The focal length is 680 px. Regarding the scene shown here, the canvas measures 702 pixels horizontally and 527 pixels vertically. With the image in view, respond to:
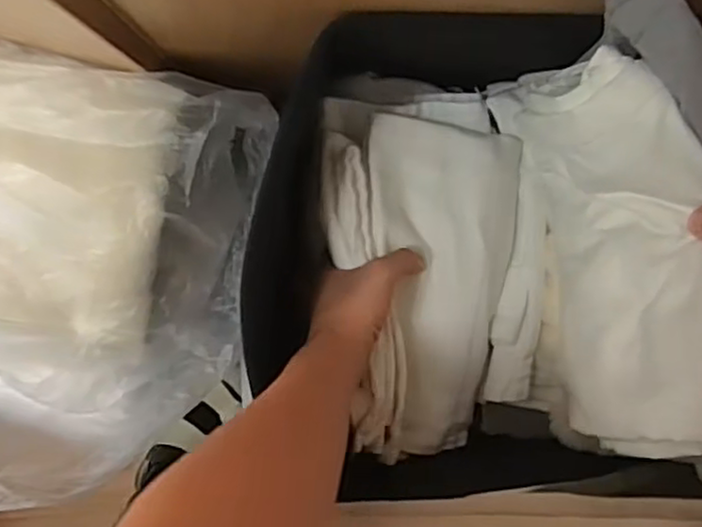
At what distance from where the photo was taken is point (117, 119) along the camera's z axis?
44.9 centimetres

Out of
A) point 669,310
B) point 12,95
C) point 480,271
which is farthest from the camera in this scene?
point 480,271

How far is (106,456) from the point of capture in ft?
1.664

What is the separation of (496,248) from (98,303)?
286mm

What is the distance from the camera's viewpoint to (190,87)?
1.594 feet

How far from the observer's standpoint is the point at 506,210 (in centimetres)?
52.0

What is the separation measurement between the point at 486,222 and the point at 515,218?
0.034 metres

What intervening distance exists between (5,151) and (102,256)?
0.291ft

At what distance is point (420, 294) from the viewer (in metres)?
0.506

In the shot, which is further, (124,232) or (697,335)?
(124,232)

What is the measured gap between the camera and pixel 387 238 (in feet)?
1.598

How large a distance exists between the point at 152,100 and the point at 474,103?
0.764 feet

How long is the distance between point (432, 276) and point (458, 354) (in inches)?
2.42

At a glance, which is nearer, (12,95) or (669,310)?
(669,310)

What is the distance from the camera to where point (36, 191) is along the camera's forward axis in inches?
17.81

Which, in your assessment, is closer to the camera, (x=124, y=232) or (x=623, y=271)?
(x=623, y=271)

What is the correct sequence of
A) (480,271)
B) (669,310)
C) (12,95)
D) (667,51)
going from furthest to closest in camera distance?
(480,271) > (12,95) > (669,310) > (667,51)

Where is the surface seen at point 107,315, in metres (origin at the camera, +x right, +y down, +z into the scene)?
(-0.166, 0.036, 0.489)

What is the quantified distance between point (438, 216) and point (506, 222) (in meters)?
0.056

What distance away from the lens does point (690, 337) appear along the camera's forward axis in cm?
33.5

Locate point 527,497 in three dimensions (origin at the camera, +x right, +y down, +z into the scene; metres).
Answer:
(0.103, 0.137, 0.390)

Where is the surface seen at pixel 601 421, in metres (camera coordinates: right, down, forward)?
(0.143, 0.090, 0.376)

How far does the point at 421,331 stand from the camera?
1.656ft
